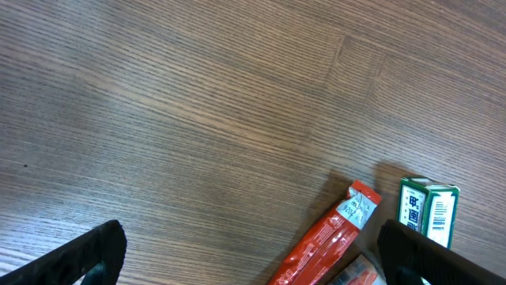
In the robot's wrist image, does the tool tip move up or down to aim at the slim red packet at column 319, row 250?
As shown by the wrist cam, the gripper reaches the slim red packet at column 319, row 250 in aim by moving down.
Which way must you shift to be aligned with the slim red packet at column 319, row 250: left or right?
To reach the slim red packet at column 319, row 250, the hand has to go right.
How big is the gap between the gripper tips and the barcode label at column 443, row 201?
The Euclidean distance from the gripper fingertips to the barcode label at column 443, row 201 is 6.6 inches.
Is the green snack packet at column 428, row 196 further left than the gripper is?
no
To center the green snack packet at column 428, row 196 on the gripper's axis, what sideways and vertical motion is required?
Aligning the claw with the green snack packet at column 428, row 196 in the end effector's frame takes 5.0 inches to the right and 1.8 inches down.
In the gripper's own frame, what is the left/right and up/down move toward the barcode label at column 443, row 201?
The alignment correction needed for the barcode label at column 443, row 201 in gripper coordinates is 5.5 inches to the right and 1.9 inches down.
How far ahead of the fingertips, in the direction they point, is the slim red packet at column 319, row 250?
Along where the gripper points, the separation between its tips and the slim red packet at column 319, row 250 is 2.8 inches.
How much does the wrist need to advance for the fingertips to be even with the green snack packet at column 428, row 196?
The forward offset of the green snack packet at column 428, row 196 from the gripper's fingertips along the approach axis is 3.1 inches.
